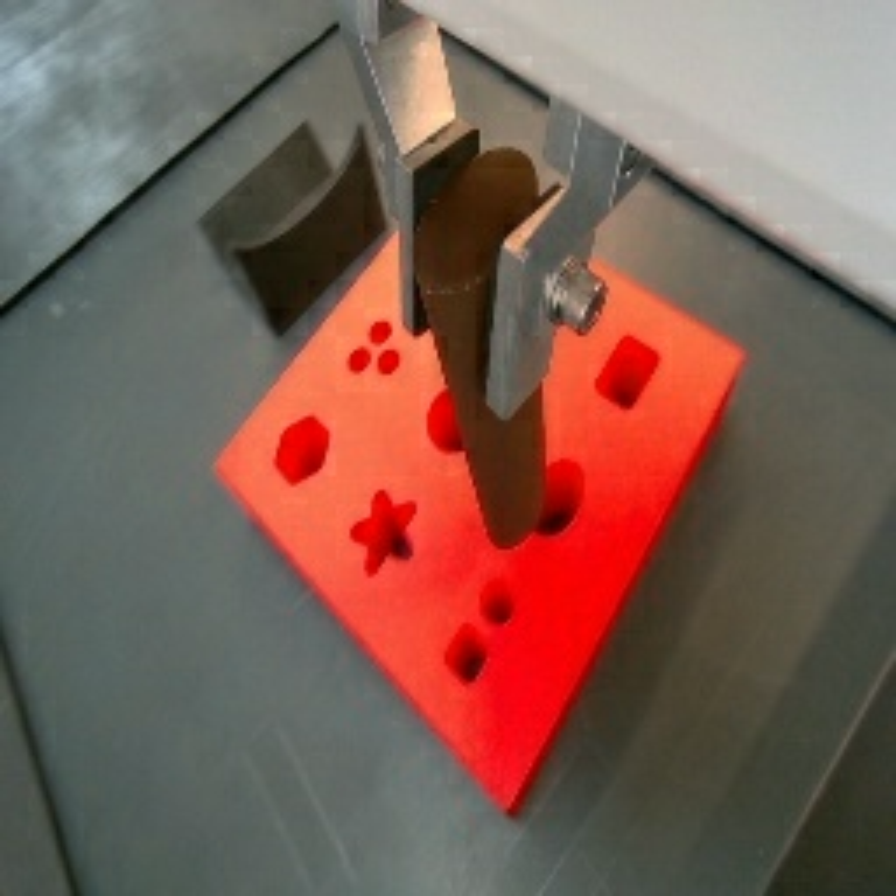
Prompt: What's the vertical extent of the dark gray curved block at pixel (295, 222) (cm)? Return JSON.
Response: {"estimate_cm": 6.6}

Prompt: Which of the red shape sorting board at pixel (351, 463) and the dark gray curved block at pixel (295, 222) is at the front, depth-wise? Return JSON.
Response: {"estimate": "red shape sorting board"}

